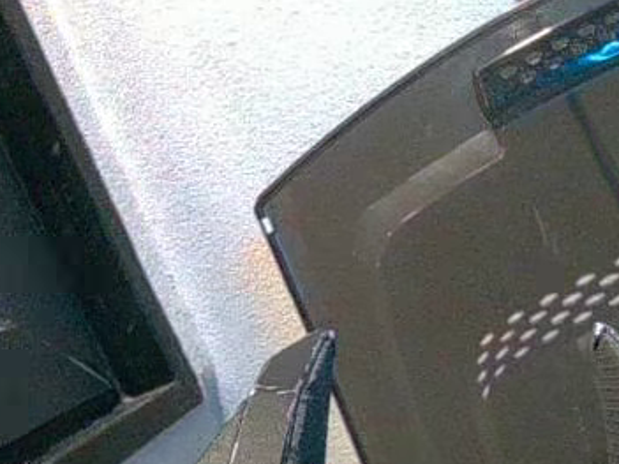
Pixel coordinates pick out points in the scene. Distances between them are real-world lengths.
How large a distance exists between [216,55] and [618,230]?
1.171 ft

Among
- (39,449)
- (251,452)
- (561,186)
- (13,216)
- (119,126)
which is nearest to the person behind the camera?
(251,452)

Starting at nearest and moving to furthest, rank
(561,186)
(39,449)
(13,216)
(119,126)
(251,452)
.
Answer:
(251,452), (561,186), (39,449), (13,216), (119,126)

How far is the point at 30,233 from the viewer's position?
550mm

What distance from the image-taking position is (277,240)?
1.413 ft

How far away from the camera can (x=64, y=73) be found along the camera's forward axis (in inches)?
23.79

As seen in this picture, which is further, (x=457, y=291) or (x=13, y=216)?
(x=13, y=216)

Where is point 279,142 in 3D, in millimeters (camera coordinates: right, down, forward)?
(-24, -73, 590)

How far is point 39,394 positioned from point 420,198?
0.285m

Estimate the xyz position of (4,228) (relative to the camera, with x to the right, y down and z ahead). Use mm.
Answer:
(-217, -2, 530)

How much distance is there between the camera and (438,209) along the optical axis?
396mm

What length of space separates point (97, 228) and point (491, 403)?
324 mm

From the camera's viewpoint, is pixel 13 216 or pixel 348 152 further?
pixel 13 216

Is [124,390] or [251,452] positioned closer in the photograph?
[251,452]

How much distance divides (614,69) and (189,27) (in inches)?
14.08

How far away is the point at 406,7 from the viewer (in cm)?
54.8

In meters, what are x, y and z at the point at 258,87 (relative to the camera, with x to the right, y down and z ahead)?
(-0.041, -0.117, 0.589)

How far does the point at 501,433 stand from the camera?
0.403 meters

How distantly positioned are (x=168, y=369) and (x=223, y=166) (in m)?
0.171

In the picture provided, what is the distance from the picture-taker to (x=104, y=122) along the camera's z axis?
24.36 inches

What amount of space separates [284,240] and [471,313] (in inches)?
4.64

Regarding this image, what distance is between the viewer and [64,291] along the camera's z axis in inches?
21.87

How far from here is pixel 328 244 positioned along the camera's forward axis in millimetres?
420
